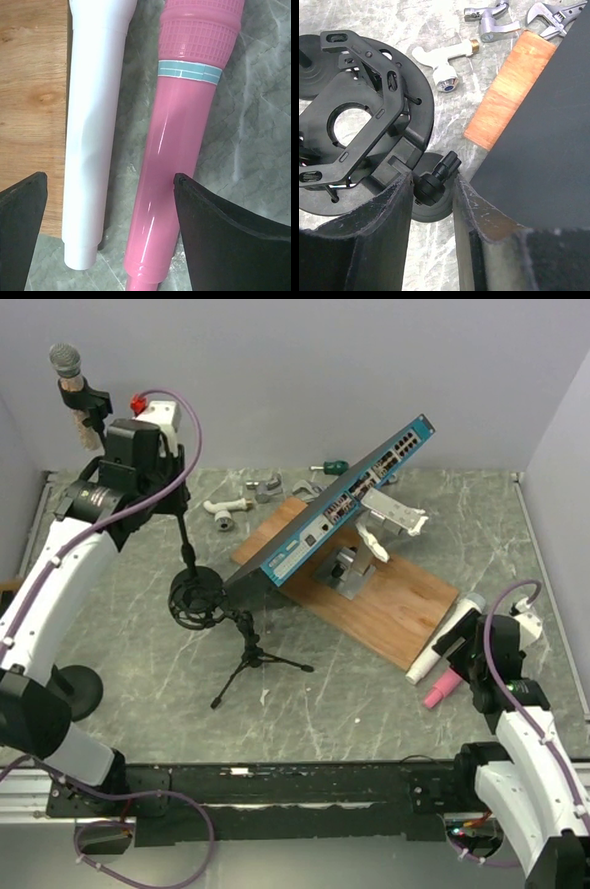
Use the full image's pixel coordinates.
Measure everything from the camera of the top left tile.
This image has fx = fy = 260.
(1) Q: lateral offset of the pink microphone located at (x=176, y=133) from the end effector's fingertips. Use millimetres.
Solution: 38 mm to the right.
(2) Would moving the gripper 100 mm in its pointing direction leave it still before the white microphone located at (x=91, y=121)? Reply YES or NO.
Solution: NO.
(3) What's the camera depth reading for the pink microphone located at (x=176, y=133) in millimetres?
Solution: Roughly 149 mm.
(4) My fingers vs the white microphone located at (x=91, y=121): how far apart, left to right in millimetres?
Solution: 13 mm to the left.
